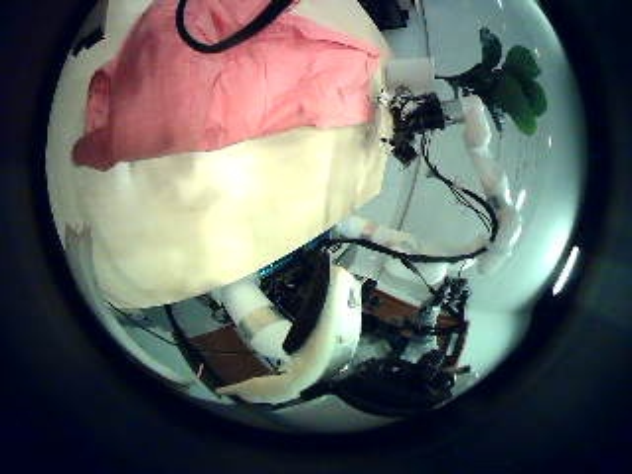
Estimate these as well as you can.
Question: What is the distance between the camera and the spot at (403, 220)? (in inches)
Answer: 46 in

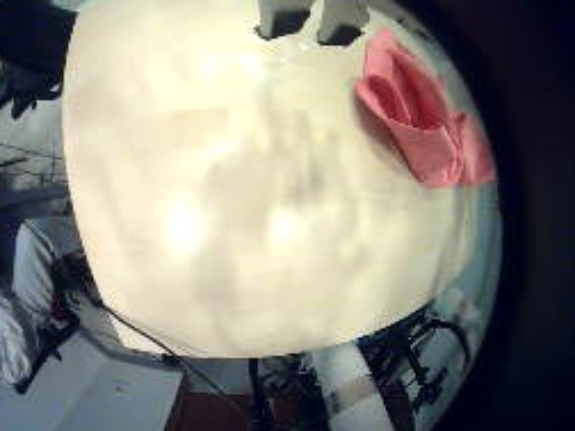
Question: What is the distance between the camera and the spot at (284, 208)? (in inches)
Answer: 8 in

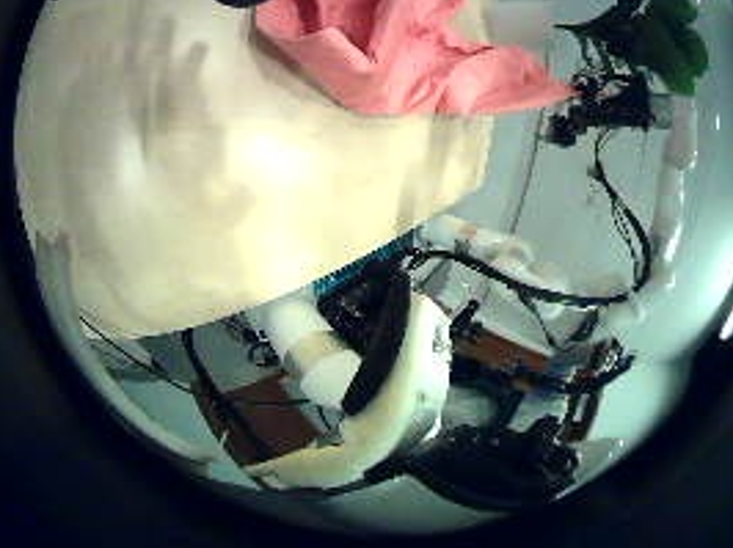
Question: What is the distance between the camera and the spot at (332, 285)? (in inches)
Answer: 19 in

